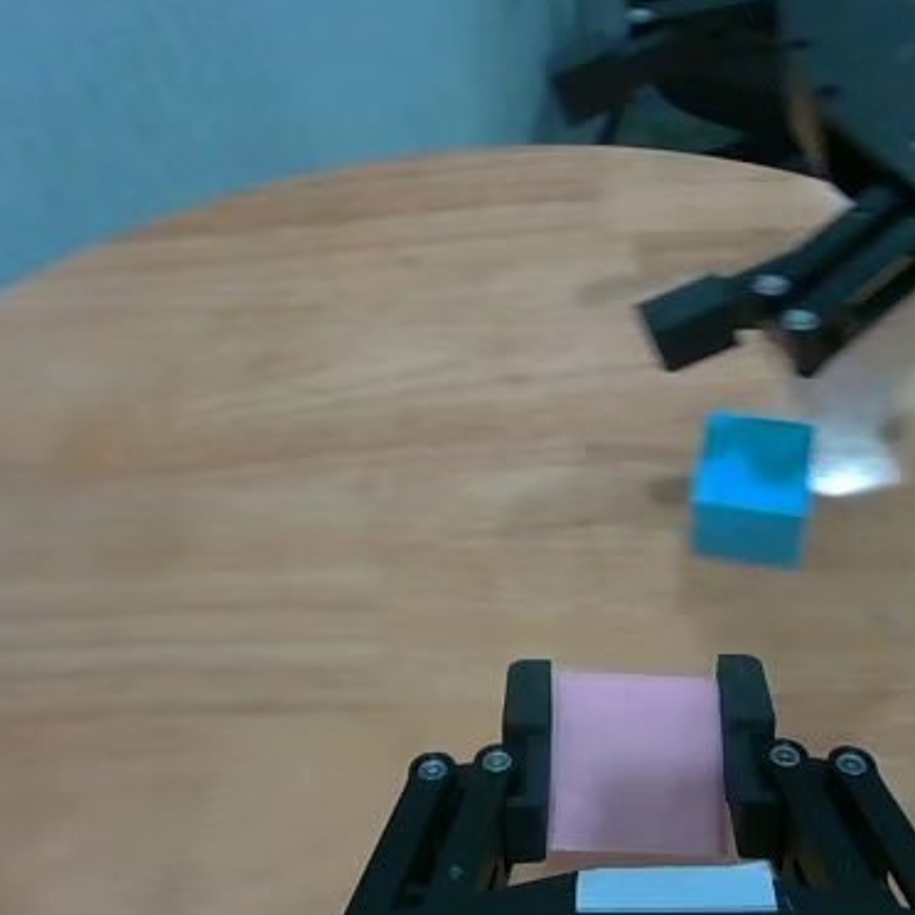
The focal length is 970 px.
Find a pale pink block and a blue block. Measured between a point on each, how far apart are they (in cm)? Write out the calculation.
Pale pink block: pixel (638, 739), depth ~ 16.6 cm
Blue block: pixel (751, 473), depth ~ 25.9 cm
Offset in the image plane ~ 5.5 cm
Depth offset = 25.9 - 16.6 = 9.3 cm
Total distance = sqrt(offset in the image plane**2 + depth offset**2) = sqrt(5.5**2 + 9.3**2) = 10.8 cm
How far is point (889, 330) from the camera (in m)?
0.319
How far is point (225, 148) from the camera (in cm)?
60.7
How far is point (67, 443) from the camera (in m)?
0.329
